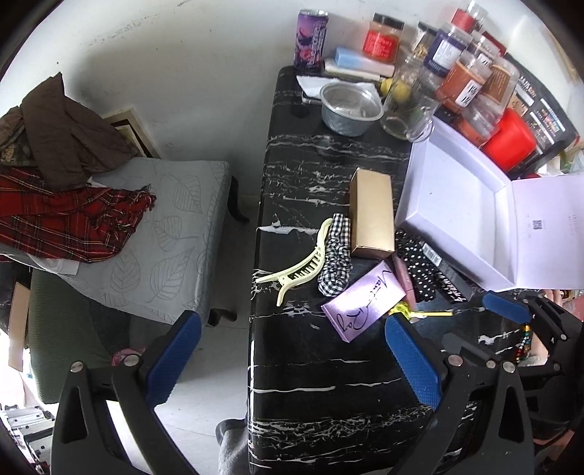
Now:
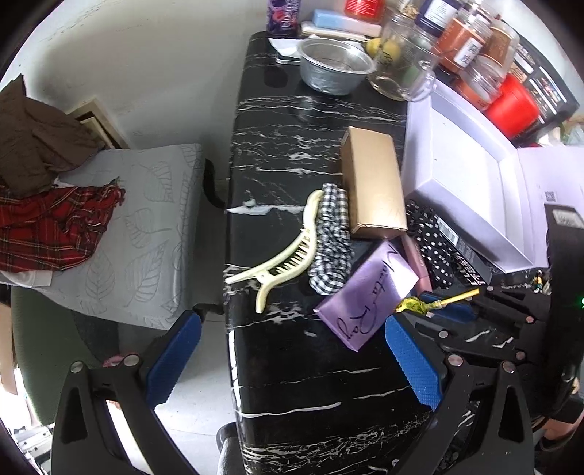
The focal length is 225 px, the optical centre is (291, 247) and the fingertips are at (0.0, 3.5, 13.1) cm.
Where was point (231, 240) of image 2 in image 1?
[260, 251]
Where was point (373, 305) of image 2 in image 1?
[366, 308]
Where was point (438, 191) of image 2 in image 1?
[423, 222]
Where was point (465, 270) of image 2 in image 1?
[448, 288]
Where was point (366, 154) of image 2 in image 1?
[367, 191]
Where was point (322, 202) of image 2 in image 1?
[331, 227]
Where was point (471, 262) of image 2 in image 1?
[452, 281]
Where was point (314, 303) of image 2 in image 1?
[320, 303]
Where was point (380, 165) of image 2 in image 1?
[378, 200]
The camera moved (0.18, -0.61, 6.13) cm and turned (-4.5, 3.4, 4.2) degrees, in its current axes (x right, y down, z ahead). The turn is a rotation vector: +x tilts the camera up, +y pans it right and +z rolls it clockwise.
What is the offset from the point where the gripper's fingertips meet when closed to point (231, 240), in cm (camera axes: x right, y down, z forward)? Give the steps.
In image 1: (260, 251)
Lens distortion: too large to triangulate
Depth ≈ 19.0 cm
Right of the camera = (x − centre x) × depth / focal length = (231 − 291) × 19.0 / 225 = -5.1 cm
Down from the camera = (y − centre y) × depth / focal length = (240 − 247) × 19.0 / 225 = -0.6 cm
From the fingertips = (right, down, depth) − fingertips = (-5.1, -0.6, 19.0) − (0.0, 3.5, 13.1) = (-5.1, -4.1, 5.9) cm
Between the fingers? no
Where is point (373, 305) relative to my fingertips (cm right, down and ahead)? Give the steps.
In image 1: (366, 308)
Lens distortion: small
Without the rotation = (366, 308) rotated by (4.5, -3.4, -4.2) degrees = (354, 284)
Disparity in y = 284 − 305 = -21 px
Pixels from centre = 284 − 247 = 37 px
Depth = (focal length × move down − pixels from centre × move ahead) / disparity = (225 × (-0.61) − 37 × 6.13) / (-21) = (-137.25 − 226.81) / (-21) = -364.06 / (-21) = 17.3 cm
Right of the camera ≈ 6.8 cm
Down from the camera ≈ 4.8 cm
From the fingertips = (right, down, depth) − fingertips = (6.8, 4.8, 17.3) − (0.0, 3.5, 13.1) = (6.8, 1.3, 4.2) cm
Between the fingers? no
